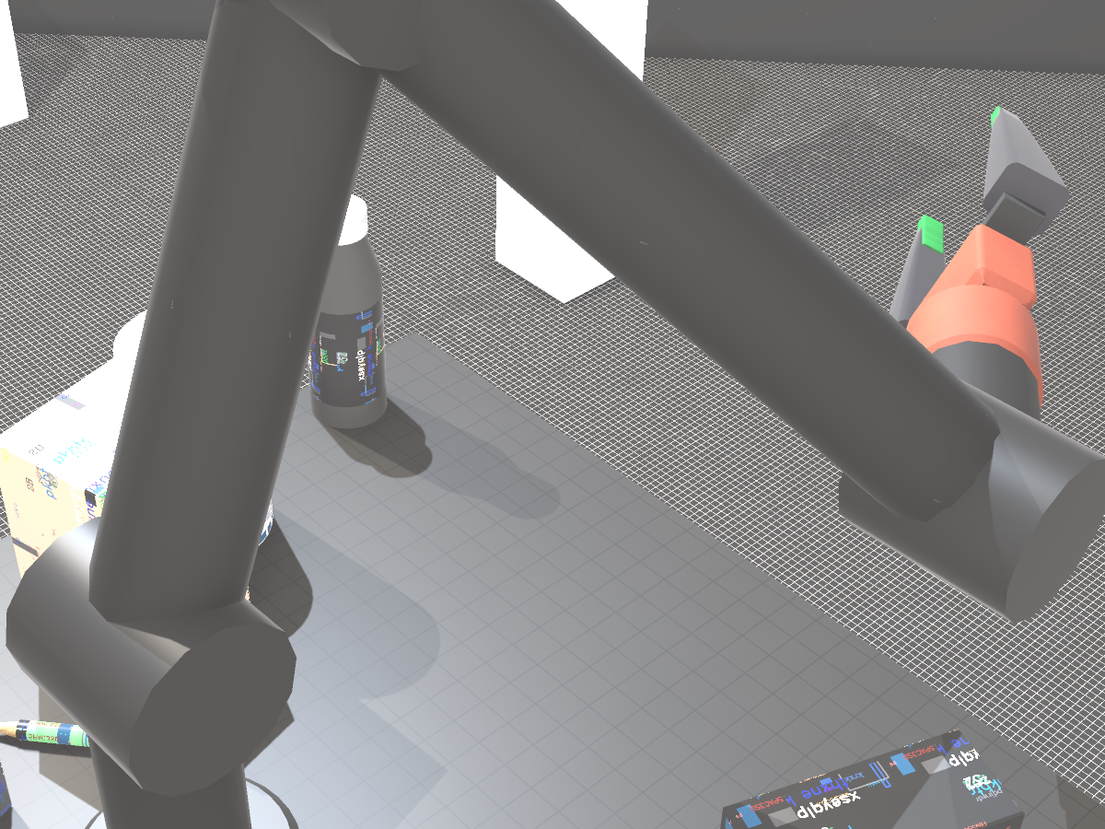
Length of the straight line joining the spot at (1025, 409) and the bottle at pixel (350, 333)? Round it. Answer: 38 cm
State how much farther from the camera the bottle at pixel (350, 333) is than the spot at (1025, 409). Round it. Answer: 24 cm
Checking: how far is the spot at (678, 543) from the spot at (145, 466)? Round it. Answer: 38 cm
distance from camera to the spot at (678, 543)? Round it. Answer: 89 cm
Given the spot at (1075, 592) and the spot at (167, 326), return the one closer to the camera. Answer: the spot at (167, 326)
